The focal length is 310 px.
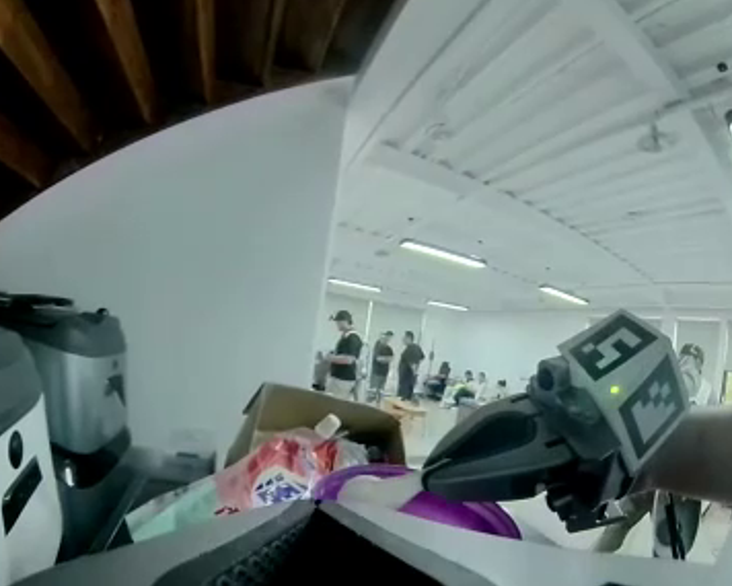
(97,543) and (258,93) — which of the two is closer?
(97,543)

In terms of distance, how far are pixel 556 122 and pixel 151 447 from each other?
114.06 inches

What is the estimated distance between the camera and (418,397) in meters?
5.314

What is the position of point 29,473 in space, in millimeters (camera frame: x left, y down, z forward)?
(482, 248, 242)

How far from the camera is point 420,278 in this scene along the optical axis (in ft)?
16.515

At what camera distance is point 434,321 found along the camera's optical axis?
5.650 meters

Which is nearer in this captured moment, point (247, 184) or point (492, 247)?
point (247, 184)

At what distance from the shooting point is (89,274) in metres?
1.038

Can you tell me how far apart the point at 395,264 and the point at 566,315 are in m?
3.206

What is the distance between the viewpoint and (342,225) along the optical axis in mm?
4000

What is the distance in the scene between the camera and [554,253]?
3.749 meters

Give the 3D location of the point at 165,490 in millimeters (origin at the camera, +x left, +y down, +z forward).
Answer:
(313, 310, 366)

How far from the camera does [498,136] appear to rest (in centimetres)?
208.0

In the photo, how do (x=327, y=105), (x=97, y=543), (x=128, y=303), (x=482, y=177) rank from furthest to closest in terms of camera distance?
(x=482, y=177) > (x=327, y=105) > (x=128, y=303) > (x=97, y=543)

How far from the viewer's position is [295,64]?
138.8cm

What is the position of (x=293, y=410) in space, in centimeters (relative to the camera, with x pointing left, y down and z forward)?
(23.5, 38.5, 95.4)

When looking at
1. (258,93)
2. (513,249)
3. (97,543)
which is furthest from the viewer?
(513,249)

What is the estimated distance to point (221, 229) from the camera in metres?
1.299

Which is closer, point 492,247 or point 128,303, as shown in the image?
point 128,303

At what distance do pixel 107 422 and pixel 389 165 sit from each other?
2353mm

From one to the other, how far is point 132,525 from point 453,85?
2.196 meters

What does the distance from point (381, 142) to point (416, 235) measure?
180.3 centimetres

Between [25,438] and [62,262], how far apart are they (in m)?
1.157
